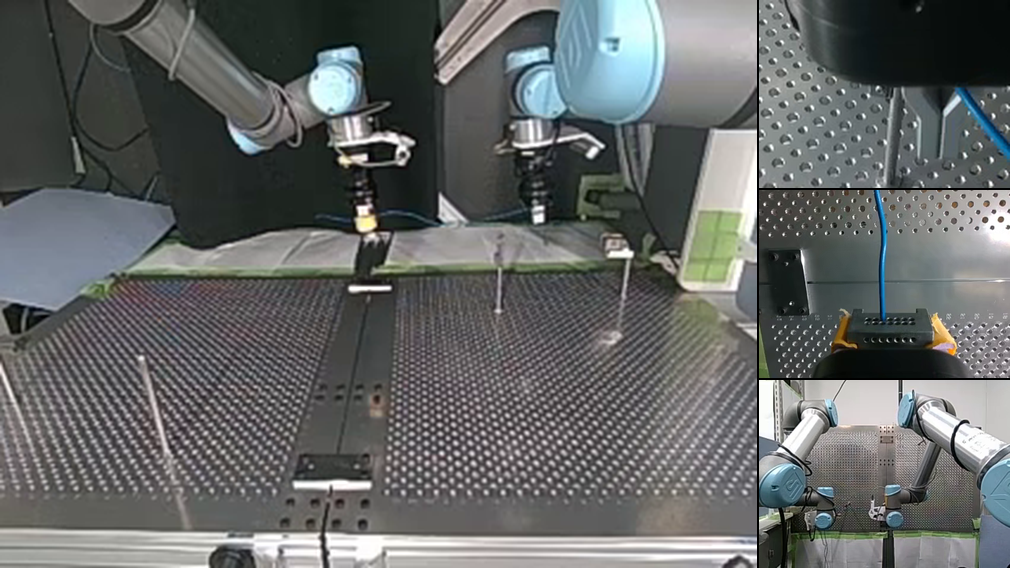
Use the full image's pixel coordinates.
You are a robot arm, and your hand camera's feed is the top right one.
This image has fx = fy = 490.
Question: does the camera sit more than 70 cm from the thin upright post at 894,145
(yes/no)
Answer: no

Question: What's the as-the-crow-flies distance from the thin upright post at 894,145 to the point at 792,29? Roughly is fine.
Answer: 18 cm

Question: What distance separates the point at 779,70 from the camera? Roughly is fine.
Answer: 40 cm

Question: How far is the point at 792,29 from me, looking through this camera? Roughly is fine.
Answer: 43 cm

Question: Is it the case that the point at 790,55 lies farther from the camera than the point at 973,180? (yes/no)
Answer: yes

